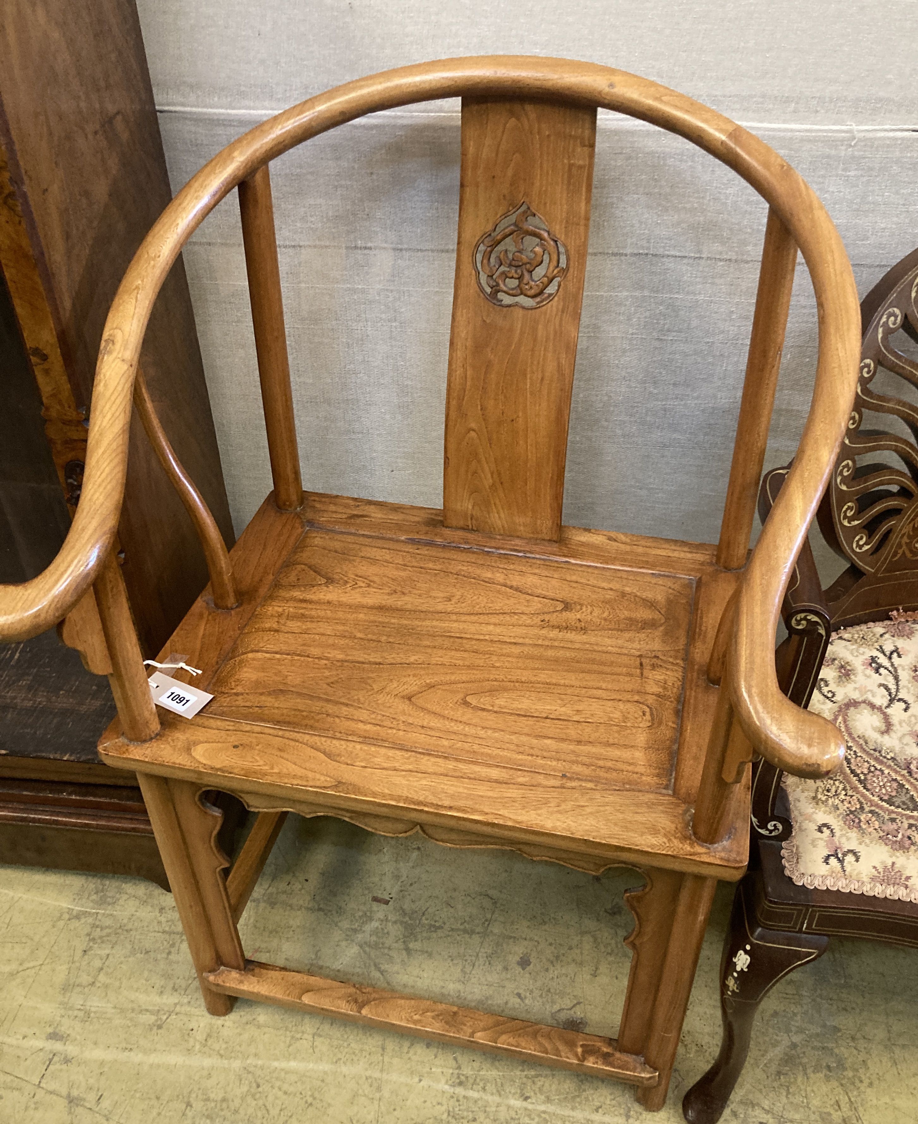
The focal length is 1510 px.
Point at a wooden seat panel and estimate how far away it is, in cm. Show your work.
Position in the image: (460, 685)
Opposite edges: (163, 653), (712, 711)
Apparent span = sqrt((712 - 163)^2 + (711 - 653)^2) = 552 px
Real span: about 55.4 cm
Distance = focal length * real span / apparent span = 1510 * 55.4 / 552 = 151.5 cm
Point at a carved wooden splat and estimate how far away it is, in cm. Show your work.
Position in the image: (514, 312)
Opposite edges: (501, 534), (531, 102)
Apparent span = sqrt((531 - 501)^2 + (534 - 102)^2) = 433 px
Real span: about 44.9 cm
Distance = focal length * real span / apparent span = 1510 * 44.9 / 433 = 156.6 cm
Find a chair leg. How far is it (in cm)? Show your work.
Position in the image: (195, 877)
Opposite edges: (170, 780), (228, 1012)
Apparent span = sqrt((228 - 170)^2 + (1012 - 780)^2) = 239 px
Real span: about 25.0 cm
Distance = focal length * real span / apparent span = 1510 * 25.0 / 239 = 157.9 cm
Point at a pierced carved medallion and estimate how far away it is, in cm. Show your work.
Position in the image: (520, 260)
Opposite edges: (517, 307), (523, 201)
Apparent span = sqrt((523 - 517)^2 + (307 - 201)^2) = 106 px
Real span: about 10.9 cm
Distance = focal length * real span / apparent span = 1510 * 10.9 / 106 = 155.3 cm
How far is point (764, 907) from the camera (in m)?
1.461
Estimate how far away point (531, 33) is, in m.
1.538
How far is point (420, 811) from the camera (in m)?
1.391
